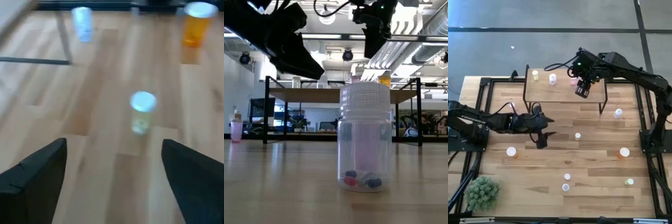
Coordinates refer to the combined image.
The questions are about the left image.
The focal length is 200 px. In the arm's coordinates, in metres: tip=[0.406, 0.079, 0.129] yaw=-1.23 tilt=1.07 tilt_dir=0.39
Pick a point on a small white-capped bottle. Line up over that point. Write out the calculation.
Small white-capped bottle: at (142, 112)
Going straight down, the gripper lands at: (123, 218)
Gap right in the image ≈ 0.032 m
Gap up in the image ≈ 0.100 m
Image right, in the arm's axes = (cos(yaw), sin(yaw)) = (cos(-1.23), sin(-1.23)) = (0.334, -0.942)
Image up, in the arm's axes = (-sin(yaw), cos(yaw)) = (0.942, 0.334)
Move = gap right × image right + gap up × image up = 0.032 × (0.334, -0.942) + 0.100 × (0.942, 0.334) = (0.105, 0.003) m
New position = tip + move = (0.406, 0.079) + (0.105, 0.003) = (0.511, 0.082) m
Length of the move = √(0.105² + 0.003²) = 0.105 m
Lined up to begin with (within 0.02 m)? 0.105 ≥ 0.02, so no
